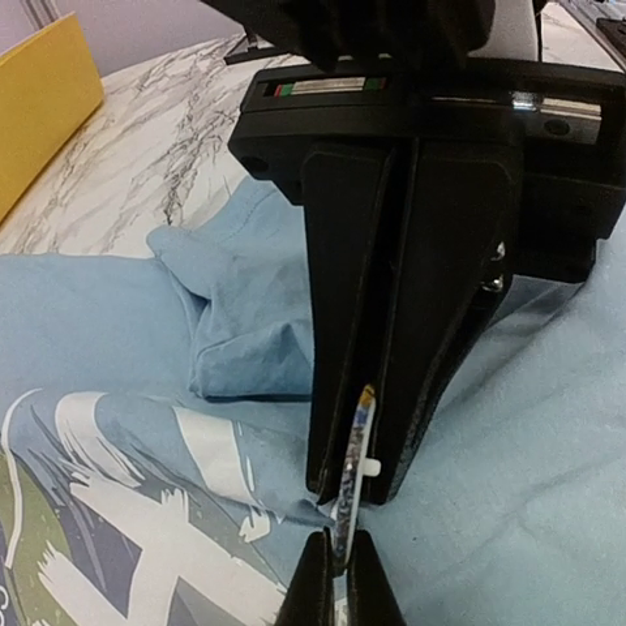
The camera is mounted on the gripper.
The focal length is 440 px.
offset from gripper axis to the brooch seen at [359, 446]: Right 0 in, up 1 in
